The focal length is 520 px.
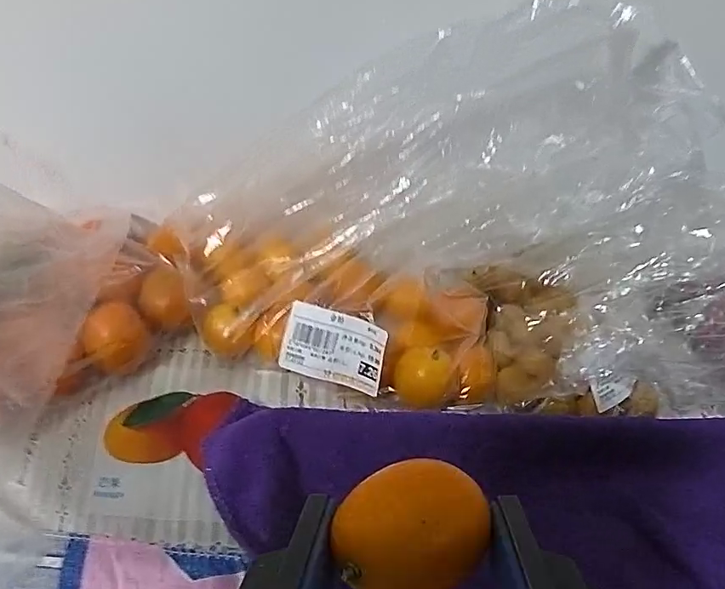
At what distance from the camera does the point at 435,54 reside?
201mm

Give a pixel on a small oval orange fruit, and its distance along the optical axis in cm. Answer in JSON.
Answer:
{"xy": [413, 528], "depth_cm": 9.3}

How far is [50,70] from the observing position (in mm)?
253

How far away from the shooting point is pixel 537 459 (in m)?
0.237

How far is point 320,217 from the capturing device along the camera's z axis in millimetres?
257

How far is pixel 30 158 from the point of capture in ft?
0.943

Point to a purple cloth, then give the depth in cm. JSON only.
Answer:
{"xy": [634, 553], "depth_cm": 21.7}

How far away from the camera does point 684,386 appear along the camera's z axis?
0.877 ft

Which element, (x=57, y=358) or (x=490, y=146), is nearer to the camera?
(x=57, y=358)

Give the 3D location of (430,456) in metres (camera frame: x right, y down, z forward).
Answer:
(0.030, 0.073, 0.229)

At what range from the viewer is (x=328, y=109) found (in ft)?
0.757

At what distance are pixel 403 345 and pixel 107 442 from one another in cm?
16.1

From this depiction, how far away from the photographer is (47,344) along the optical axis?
7.88 inches

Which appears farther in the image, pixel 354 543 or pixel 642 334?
pixel 642 334

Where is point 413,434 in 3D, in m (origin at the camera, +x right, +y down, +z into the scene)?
(0.022, 0.062, 0.228)

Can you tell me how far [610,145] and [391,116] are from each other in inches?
4.86

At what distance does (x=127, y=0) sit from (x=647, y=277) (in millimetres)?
321

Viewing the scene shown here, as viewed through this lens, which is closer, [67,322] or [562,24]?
[562,24]

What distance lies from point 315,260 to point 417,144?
79mm
